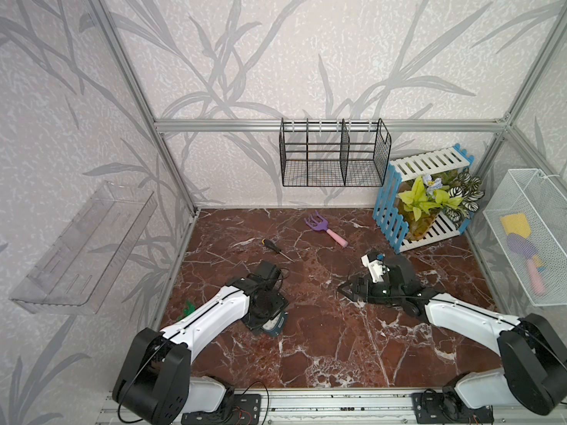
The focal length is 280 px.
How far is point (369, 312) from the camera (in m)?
0.932
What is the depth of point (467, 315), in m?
0.543
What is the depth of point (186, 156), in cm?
107.0
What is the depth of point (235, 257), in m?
1.070
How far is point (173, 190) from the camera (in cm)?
112.5
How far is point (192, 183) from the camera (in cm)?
116.8
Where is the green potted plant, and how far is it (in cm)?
(453, 195), 89.9 cm
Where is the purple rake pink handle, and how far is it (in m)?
(320, 223), 1.181 m
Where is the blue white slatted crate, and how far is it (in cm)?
(389, 212), 105.3 cm
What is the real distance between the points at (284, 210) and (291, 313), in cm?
46.8
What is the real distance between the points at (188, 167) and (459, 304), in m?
1.035
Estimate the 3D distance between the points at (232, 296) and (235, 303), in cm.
2.2
